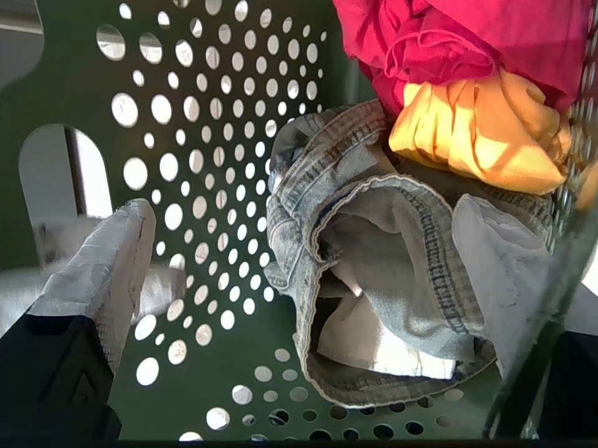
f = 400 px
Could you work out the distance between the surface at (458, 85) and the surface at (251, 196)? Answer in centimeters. 16 cm
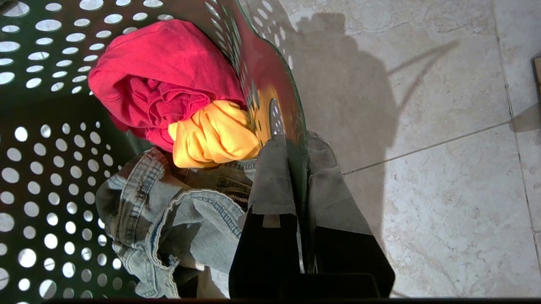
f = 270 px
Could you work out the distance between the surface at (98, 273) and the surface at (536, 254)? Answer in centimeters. 67 cm
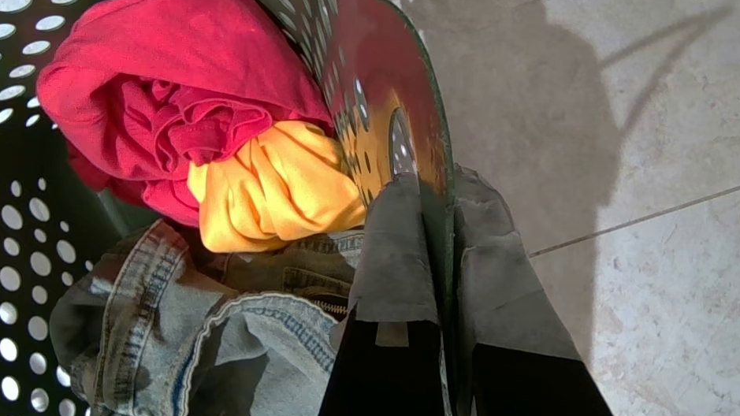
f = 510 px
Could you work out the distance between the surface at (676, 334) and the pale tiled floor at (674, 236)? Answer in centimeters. 9 cm
